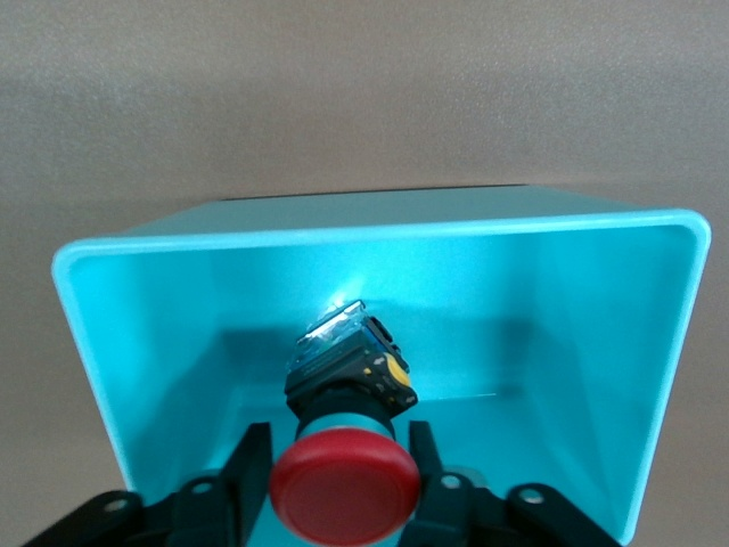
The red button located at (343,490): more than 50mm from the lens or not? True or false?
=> True.
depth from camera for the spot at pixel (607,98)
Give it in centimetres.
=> 15.1cm.
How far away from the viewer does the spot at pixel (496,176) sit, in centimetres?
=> 15.9cm.
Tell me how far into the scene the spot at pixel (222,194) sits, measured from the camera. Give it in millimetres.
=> 158mm.
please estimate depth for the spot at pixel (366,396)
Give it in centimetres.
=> 13.1cm.
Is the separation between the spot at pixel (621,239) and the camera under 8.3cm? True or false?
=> False.
